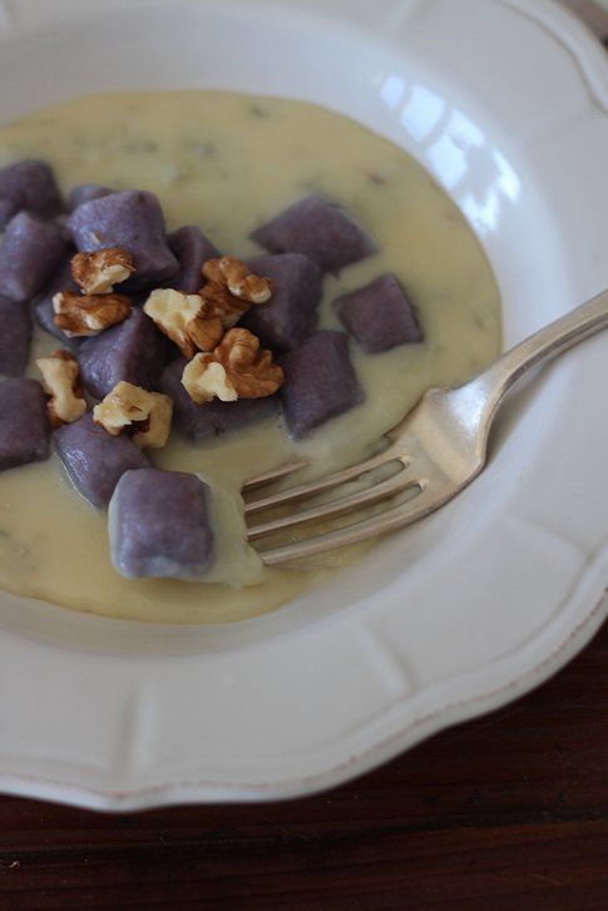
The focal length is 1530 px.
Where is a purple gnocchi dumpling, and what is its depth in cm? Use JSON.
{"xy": [316, 234], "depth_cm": 40.4}
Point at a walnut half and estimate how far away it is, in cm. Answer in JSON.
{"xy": [232, 371], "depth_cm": 37.0}
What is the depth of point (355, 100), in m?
0.439
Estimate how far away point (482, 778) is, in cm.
33.9
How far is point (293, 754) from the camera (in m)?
0.307
